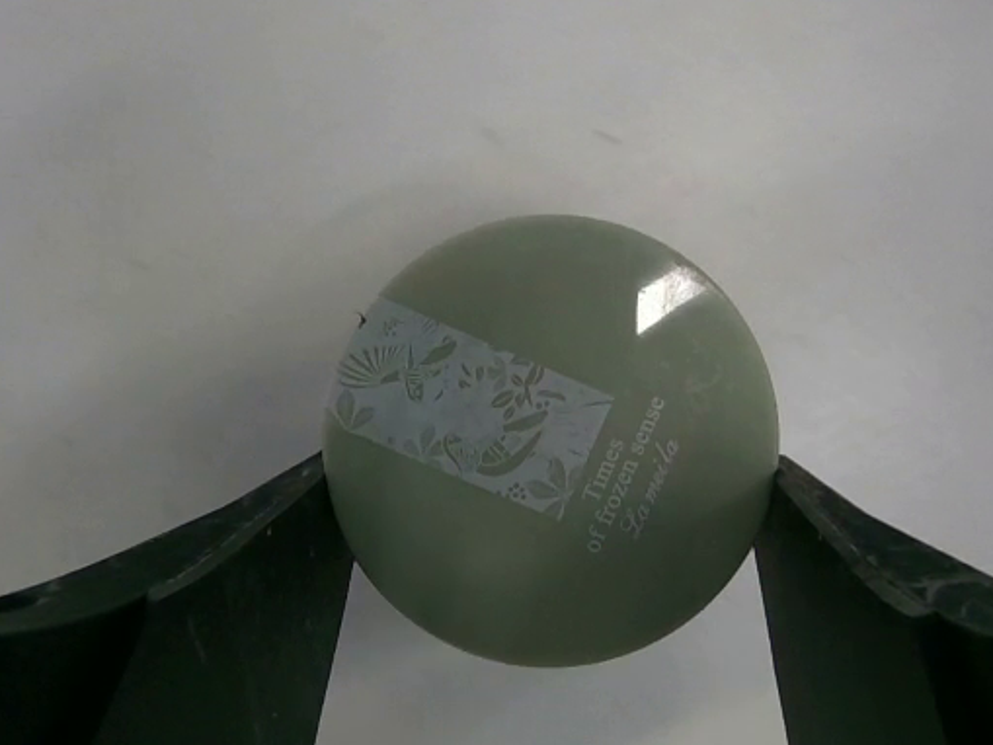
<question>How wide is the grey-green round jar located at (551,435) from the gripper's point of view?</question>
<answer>around 2.9 inches</answer>
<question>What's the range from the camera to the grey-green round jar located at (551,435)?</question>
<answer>around 4.6 inches</answer>
